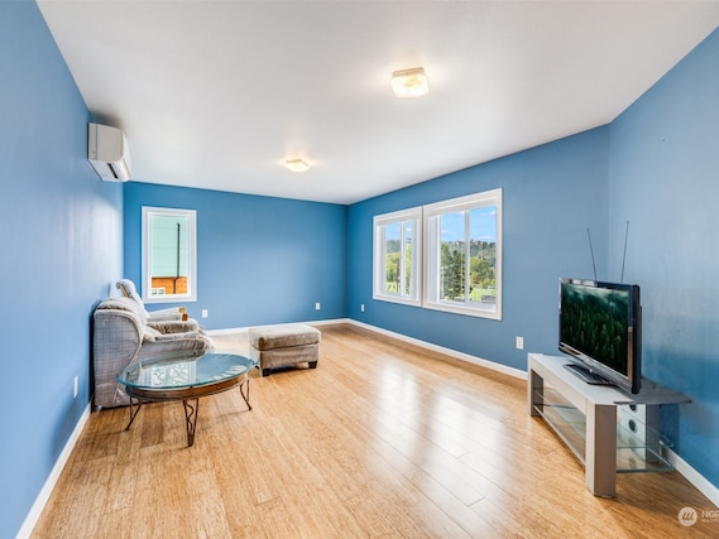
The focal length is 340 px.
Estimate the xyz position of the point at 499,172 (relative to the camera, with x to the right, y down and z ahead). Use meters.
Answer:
(1.60, -1.11, 3.84)

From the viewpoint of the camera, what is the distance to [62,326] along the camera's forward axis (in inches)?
85.1

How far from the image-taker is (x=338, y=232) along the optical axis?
6923mm

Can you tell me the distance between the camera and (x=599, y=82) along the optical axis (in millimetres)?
2247

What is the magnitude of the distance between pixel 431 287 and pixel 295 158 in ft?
8.27

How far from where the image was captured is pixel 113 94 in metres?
2.55

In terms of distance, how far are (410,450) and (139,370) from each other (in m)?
2.03

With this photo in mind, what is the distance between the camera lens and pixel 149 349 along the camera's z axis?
2.93 metres

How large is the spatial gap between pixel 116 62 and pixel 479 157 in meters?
3.32

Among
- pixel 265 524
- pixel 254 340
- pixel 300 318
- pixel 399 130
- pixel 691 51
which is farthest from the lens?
pixel 300 318

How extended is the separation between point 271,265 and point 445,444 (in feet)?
15.4

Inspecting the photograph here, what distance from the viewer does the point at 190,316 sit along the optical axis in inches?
218

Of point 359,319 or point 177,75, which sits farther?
point 359,319

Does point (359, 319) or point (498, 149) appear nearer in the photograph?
point (498, 149)

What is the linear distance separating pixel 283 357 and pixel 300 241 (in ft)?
10.2

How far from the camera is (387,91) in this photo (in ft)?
7.91

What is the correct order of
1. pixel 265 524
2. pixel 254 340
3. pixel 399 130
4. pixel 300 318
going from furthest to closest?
pixel 300 318
pixel 254 340
pixel 399 130
pixel 265 524

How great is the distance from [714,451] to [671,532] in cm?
52

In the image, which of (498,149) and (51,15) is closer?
(51,15)

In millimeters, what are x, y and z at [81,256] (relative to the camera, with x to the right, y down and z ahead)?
(-2110, -97, 2640)

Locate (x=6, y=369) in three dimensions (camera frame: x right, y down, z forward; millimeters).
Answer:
(-1429, 405, 1418)

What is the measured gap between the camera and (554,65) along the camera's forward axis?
81.0 inches

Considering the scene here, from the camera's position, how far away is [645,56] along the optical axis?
6.44 ft
